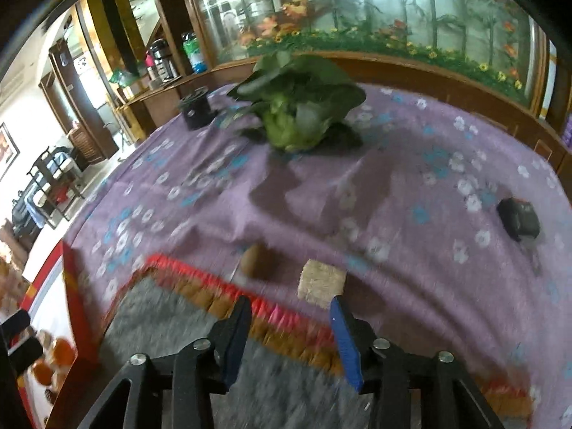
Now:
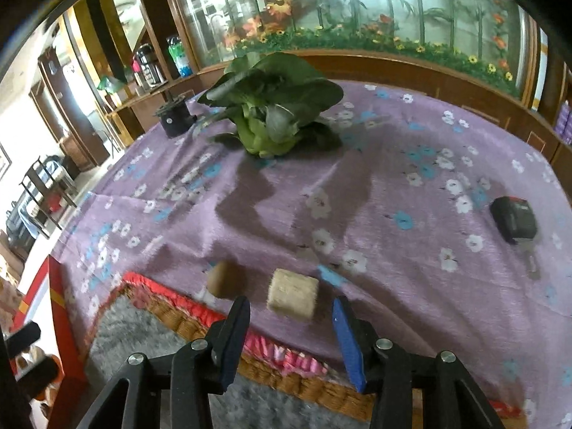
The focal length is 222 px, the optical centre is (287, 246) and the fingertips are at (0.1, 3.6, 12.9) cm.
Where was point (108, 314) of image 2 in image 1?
[129, 295]
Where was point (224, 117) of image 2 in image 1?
[252, 111]
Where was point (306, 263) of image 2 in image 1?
[334, 249]
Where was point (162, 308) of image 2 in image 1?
[191, 288]
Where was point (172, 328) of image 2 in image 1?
[202, 306]
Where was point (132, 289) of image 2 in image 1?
[157, 271]
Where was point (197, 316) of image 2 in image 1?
[230, 294]
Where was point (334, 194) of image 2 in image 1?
[359, 187]
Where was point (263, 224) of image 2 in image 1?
[294, 211]
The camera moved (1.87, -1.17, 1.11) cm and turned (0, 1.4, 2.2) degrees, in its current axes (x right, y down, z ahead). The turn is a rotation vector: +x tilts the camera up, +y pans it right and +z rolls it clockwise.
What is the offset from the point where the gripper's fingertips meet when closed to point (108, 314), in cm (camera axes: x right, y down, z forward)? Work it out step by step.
Match in image 1: (129, 295)
Lens distortion: too large to triangulate
Depth ≈ 15.2 cm
Right of the camera ≈ -17.1 cm
Down from the camera ≈ 6.5 cm
From the fingertips = (right, down, depth) - fingertips = (-17.1, 6.5, 15.2) - (0.1, 3.6, 12.9) = (-17.2, 2.9, 2.3) cm
If I closed now, would that point be between the fingertips? no
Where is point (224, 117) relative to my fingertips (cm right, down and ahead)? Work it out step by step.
Match in image 1: (252, 111)
Lens distortion: too large to triangulate
Depth ≈ 20.0 cm
Right of the camera ≈ -6.8 cm
Down from the camera ≈ -13.7 cm
From the fingertips = (right, down, depth) - fingertips = (-6.8, -13.7, 20.0) - (0.1, 3.6, 12.9) = (-6.9, -17.3, 7.1) cm
If I closed now, would that point be between the fingertips? no
